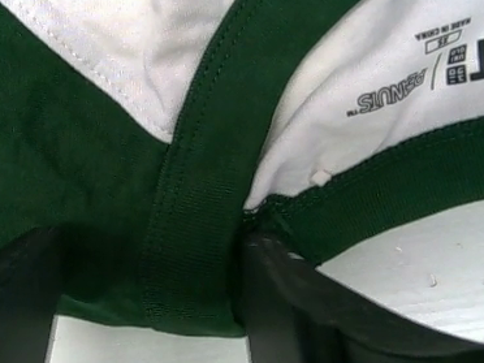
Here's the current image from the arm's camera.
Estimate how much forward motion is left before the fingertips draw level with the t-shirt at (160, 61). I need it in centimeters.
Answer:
3
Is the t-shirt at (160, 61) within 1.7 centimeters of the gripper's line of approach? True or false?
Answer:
False
